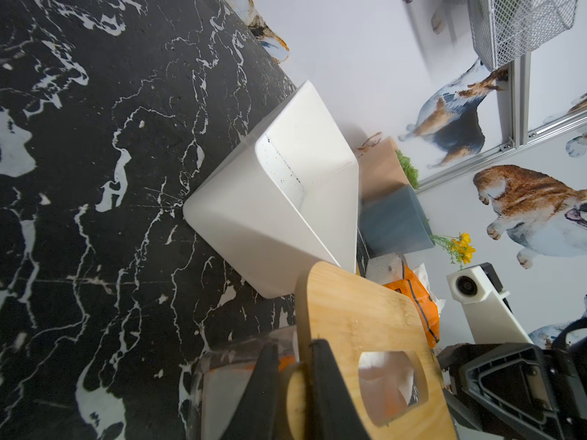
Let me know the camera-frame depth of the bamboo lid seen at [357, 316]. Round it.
about 0.13 meters
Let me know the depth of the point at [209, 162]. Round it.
about 0.24 meters
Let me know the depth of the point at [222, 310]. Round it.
about 0.20 meters
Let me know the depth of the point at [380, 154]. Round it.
about 0.57 meters
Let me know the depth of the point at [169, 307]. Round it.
about 0.17 meters
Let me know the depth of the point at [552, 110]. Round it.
about 0.69 meters
